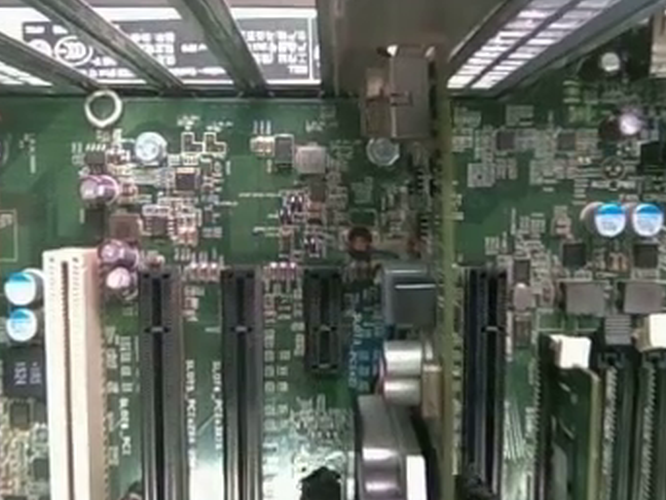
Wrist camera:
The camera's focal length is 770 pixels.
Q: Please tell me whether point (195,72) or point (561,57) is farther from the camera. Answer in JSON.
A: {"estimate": "point (195,72)"}
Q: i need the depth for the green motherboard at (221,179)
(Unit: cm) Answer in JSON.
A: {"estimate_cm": 19.4}
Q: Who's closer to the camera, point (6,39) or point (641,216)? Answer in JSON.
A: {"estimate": "point (6,39)"}
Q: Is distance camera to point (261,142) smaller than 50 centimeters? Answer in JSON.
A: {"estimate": true}
